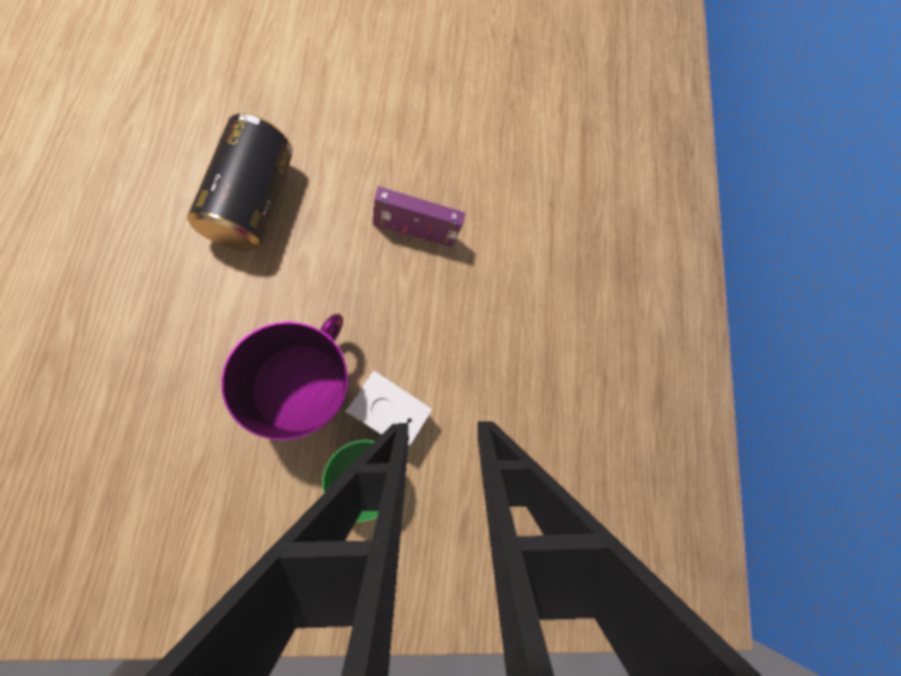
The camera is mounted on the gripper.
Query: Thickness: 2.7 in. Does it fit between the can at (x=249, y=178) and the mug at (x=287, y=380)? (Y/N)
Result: Y.
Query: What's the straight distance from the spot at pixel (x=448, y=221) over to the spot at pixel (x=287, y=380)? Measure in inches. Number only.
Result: 9.3
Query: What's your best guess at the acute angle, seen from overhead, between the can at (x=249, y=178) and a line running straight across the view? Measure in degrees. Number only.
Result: 78
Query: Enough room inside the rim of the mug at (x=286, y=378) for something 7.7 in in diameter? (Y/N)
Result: N.
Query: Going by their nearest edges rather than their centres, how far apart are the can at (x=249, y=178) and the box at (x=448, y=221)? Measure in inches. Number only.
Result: 3.8
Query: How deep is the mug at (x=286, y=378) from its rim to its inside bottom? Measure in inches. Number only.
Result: 3.1
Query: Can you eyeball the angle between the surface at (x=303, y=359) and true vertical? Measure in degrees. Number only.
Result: 90
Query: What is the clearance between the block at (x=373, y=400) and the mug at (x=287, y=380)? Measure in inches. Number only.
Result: 0.2
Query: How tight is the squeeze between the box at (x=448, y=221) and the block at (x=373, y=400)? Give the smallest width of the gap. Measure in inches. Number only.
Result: 6.8
